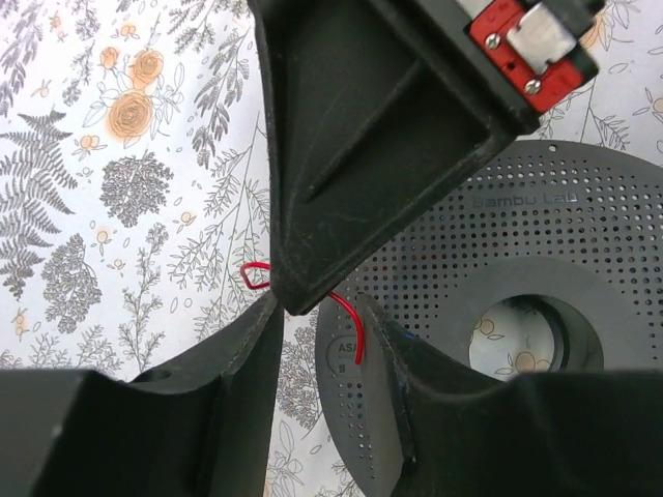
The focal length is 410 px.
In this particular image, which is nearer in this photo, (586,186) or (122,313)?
(586,186)

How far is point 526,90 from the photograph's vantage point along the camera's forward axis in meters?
0.070

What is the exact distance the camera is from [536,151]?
0.616ft

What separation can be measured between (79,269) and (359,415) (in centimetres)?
24.7

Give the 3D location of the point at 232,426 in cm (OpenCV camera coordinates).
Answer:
(-1.6, 3.1, 7.3)

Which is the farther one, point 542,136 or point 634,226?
point 542,136

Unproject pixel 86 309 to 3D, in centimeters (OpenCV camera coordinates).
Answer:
(-18.0, 4.3, 30.6)

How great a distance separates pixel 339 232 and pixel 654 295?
148 mm

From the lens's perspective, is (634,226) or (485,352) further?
(485,352)

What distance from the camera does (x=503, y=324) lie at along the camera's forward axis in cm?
24.2

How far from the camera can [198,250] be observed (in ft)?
0.957

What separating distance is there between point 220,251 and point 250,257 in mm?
23

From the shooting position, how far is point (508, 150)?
0.624ft

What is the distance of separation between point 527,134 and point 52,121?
1.247 ft

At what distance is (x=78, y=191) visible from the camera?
0.321m

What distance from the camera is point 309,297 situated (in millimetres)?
122

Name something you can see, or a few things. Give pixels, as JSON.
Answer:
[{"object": "cable", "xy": [359, 329]}]

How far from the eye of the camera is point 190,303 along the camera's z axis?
28.8 cm
